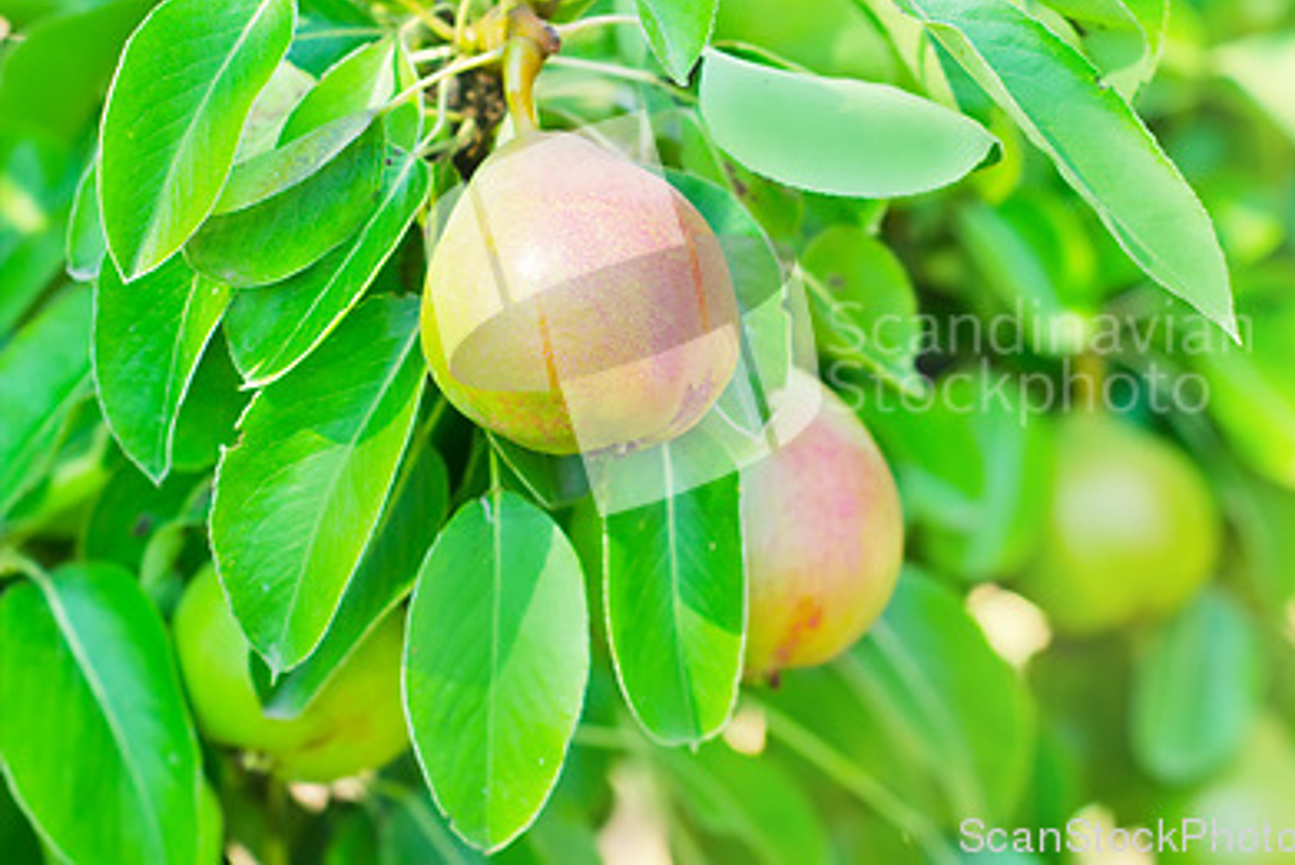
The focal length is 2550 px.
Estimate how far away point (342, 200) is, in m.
0.480
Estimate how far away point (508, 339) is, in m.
0.464
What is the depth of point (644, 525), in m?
0.500
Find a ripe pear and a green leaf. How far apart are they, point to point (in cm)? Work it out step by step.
Ripe pear: at (577, 299), depth ≈ 46.5 cm
Green leaf: at (1078, 130), depth ≈ 46.8 cm
Gap across the image ≈ 9.6 cm
Depth gap = 46.8 - 46.5 = 0.3 cm
Straight-line distance = √(gap across the image² + depth gap²) = √(9.6² + 0.3²) = 9.6 cm
